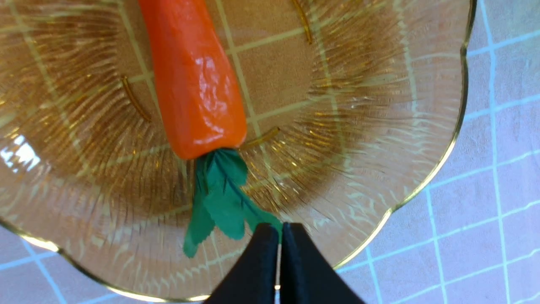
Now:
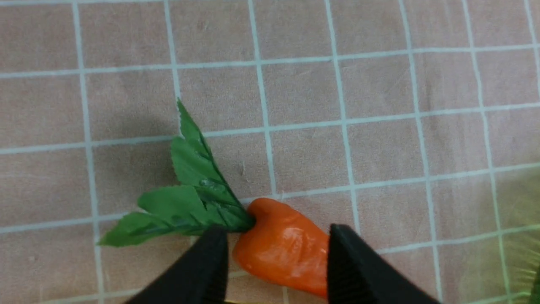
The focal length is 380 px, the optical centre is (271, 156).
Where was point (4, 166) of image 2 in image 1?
out of view
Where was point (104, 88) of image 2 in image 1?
out of view
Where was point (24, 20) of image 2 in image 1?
out of view
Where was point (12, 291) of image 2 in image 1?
out of view
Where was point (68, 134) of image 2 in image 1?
out of view
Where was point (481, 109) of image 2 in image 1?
out of view
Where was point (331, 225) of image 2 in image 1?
on the gripper
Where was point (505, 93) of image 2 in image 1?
out of view
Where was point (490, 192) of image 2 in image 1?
out of view
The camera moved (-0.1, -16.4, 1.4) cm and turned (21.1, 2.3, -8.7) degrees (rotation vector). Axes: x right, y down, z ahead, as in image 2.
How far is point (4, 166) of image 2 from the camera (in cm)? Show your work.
Match in image 1: out of view, so can't triangulate
Depth ≈ 18.6 cm
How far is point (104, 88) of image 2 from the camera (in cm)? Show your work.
Match in image 1: out of view, so can't triangulate
Depth ≈ 20.3 cm
